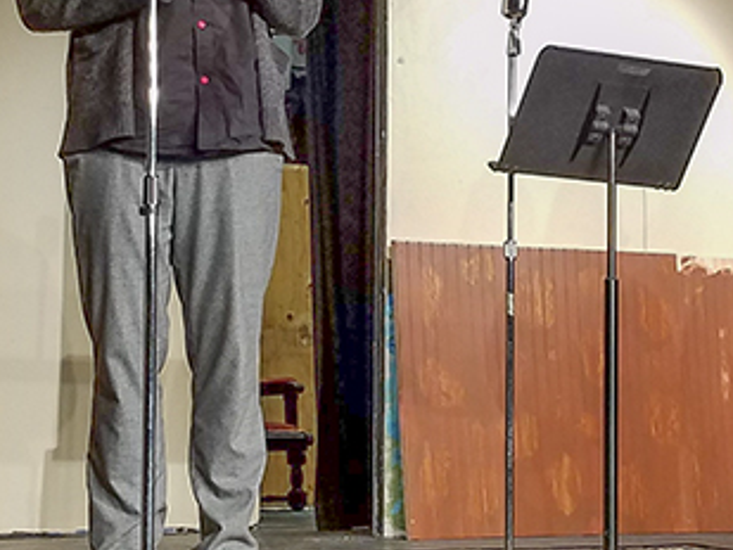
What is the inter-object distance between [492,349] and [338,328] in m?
0.86

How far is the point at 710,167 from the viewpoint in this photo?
6.31 meters

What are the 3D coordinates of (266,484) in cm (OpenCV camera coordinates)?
(-44, 95, 845)

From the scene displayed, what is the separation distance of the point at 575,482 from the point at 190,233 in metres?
3.32

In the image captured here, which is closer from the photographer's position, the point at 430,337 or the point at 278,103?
the point at 278,103

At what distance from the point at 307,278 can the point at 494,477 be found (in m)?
1.97

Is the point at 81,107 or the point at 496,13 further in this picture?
the point at 496,13

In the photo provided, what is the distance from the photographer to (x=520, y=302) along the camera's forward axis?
19.6 ft

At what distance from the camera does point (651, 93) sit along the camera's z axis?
3.78m

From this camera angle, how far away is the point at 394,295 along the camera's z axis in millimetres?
5834

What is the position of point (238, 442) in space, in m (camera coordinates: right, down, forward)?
(-0.19, 0.26, 2.88)

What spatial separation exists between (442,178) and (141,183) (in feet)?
10.5

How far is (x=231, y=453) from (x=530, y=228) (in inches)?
130

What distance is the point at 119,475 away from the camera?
2.87 m

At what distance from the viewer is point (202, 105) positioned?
9.23ft

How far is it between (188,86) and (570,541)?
322 centimetres

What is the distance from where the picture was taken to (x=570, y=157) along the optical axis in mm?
3805

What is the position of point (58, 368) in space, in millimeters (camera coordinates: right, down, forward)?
(-945, 286, 5834)

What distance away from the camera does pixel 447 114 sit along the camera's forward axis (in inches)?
236

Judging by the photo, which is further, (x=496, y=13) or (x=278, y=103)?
(x=496, y=13)

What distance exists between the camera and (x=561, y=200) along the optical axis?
6.12m
